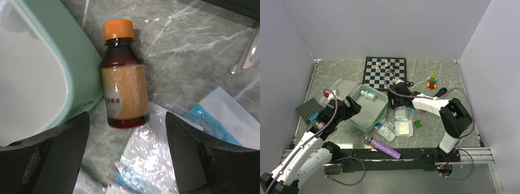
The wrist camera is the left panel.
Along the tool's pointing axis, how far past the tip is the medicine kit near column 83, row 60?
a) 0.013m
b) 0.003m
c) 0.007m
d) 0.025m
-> d
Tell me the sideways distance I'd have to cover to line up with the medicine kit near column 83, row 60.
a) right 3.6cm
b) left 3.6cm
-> b
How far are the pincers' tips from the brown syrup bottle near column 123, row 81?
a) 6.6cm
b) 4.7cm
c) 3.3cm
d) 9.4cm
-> c
